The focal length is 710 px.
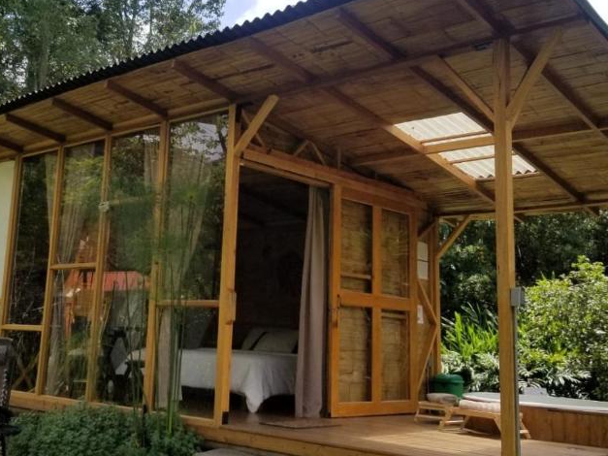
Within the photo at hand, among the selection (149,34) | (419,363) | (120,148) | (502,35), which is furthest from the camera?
(149,34)

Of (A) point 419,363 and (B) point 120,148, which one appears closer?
(B) point 120,148

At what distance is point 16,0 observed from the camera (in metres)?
17.5

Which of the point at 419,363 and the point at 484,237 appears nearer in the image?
the point at 419,363

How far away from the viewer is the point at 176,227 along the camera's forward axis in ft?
20.1

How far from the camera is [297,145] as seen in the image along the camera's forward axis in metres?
6.99

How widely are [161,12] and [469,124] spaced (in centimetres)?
1577

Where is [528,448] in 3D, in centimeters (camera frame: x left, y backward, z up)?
(-165, -545, -163)

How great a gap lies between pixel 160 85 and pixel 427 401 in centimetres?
477

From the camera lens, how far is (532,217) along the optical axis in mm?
17008

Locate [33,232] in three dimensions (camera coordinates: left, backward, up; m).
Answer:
(2.96, -7.57, -0.05)

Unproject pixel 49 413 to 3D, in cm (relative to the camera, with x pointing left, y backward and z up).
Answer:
(226, -623, -166)

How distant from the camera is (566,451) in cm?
544

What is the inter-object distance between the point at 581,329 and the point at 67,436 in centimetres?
765

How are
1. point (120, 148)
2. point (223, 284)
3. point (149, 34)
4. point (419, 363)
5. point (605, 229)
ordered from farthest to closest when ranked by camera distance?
1. point (149, 34)
2. point (605, 229)
3. point (419, 363)
4. point (120, 148)
5. point (223, 284)

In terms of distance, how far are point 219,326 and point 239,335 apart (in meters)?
3.46

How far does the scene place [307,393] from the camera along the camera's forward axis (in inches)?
272

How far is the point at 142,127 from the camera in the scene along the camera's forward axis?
22.0ft

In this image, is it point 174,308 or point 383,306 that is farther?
point 383,306

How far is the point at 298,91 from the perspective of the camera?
5.73 metres

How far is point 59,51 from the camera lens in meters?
17.5

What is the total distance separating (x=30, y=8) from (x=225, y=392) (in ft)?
48.4

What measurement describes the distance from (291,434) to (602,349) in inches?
249
